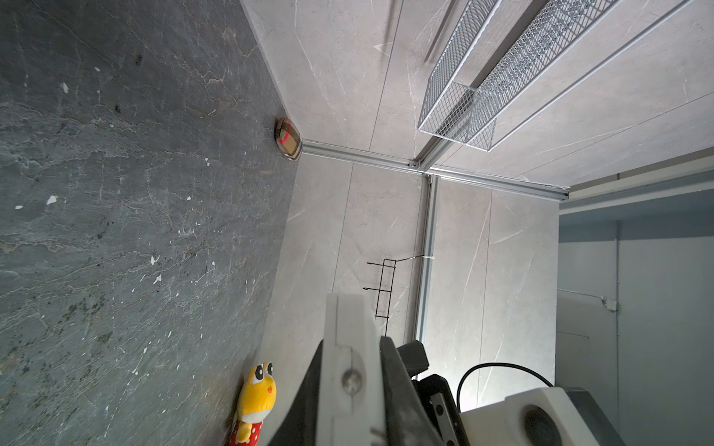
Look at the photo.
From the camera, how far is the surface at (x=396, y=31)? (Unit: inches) 15.4
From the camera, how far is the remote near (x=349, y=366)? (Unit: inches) 2.6
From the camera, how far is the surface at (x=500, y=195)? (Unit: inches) 35.4
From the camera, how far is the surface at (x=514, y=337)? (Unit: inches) 32.5
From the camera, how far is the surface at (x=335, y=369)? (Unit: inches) 2.6
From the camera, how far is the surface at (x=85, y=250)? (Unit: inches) 7.6
